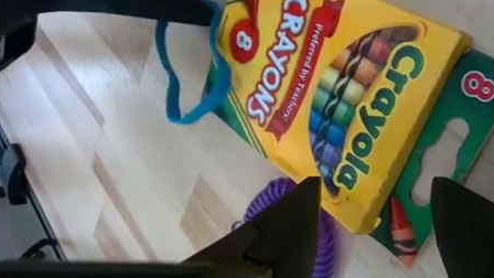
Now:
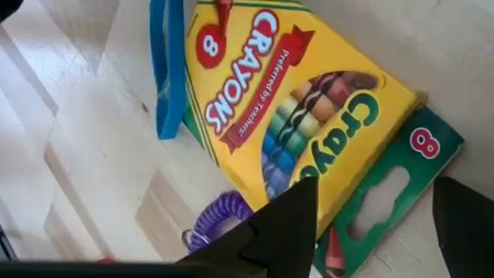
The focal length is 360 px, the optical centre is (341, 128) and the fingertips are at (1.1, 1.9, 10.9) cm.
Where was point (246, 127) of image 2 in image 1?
[290, 110]
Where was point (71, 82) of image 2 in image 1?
[115, 94]
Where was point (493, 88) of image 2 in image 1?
out of view
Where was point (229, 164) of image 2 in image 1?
[277, 153]
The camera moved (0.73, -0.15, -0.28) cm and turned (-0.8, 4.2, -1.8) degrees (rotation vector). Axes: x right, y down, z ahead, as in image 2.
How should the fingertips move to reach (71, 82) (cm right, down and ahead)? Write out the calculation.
Match in image 1: (115, 94)
Lens distortion: small
With the camera's turn undone = (115, 94) rotated by (0.8, -4.2, 1.8) degrees = (77, 79)
Shift in x = 77 − 71 = 6 px, too small to triangulate
Depth ≈ 22.1 cm
Right of the camera ≈ -16.8 cm
Down from the camera ≈ -2.9 cm
From the fingertips = (right, down, depth) − fingertips = (-16.8, -2.9, 22.1) − (1.1, 1.9, 10.9) = (-17.9, -4.8, 11.2) cm
If I closed now, would that point be between the fingertips? no
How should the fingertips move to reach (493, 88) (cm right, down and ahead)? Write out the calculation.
Match in image 1: out of view, so can't triangulate
Depth ≈ 10.2 cm
Right of the camera = (x − centre x) × depth / focal length = (493 − 341) × 10.2 / 360 = 4.3 cm
Down from the camera = (y − centre y) × depth / focal length = (88 − 128) × 10.2 / 360 = -1.1 cm
From the fingertips = (right, down, depth) − fingertips = (4.3, -1.1, 10.2) − (1.1, 1.9, 10.9) = (3.2, -3.0, -0.7) cm
If I closed now, would that point be between the fingertips? no
